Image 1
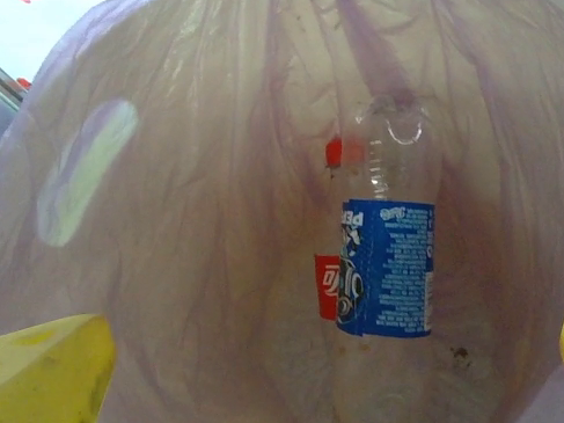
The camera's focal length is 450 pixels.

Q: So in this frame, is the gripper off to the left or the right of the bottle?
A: left
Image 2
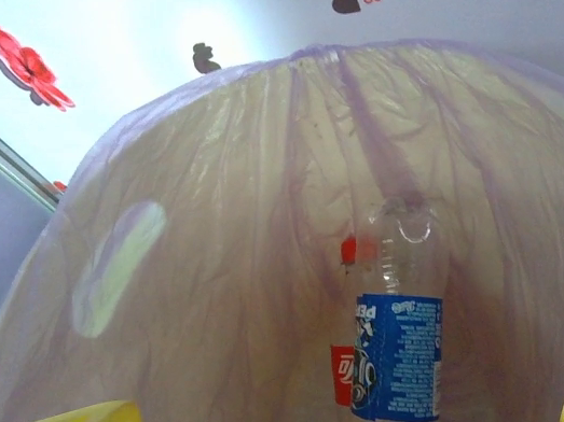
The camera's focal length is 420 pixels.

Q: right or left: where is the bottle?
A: right
